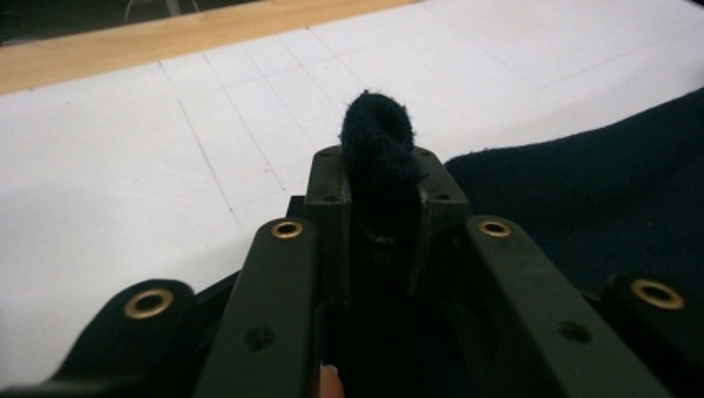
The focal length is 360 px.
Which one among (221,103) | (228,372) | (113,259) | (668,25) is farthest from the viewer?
(668,25)

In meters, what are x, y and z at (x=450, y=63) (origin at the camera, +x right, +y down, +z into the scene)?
(0.081, -0.108, 0.288)

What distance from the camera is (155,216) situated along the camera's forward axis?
181mm

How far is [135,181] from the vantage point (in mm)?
194

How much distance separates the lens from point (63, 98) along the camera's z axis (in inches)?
9.03

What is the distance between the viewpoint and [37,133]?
209 mm

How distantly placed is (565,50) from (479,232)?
12.71 inches

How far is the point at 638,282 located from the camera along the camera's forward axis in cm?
6.5

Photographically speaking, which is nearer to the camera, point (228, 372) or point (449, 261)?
point (228, 372)

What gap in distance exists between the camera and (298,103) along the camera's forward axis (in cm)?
24.3

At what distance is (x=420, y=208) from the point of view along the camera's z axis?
0.090 metres

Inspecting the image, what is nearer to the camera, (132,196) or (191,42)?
(132,196)

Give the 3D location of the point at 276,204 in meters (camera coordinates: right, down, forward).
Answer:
(-0.039, 0.003, 0.191)

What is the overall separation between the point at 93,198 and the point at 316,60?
0.579 ft

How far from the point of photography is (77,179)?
19.1 cm

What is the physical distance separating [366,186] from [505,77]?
0.244m

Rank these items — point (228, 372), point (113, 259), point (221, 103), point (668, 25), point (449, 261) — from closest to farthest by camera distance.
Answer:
point (228, 372)
point (449, 261)
point (113, 259)
point (221, 103)
point (668, 25)

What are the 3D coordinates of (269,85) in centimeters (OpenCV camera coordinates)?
(-5.7, -8.0, 25.3)

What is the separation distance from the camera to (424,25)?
0.324 meters

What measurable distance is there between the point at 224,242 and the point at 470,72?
0.226m

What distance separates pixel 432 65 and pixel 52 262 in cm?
27.1

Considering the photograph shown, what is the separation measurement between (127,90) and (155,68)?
28 millimetres
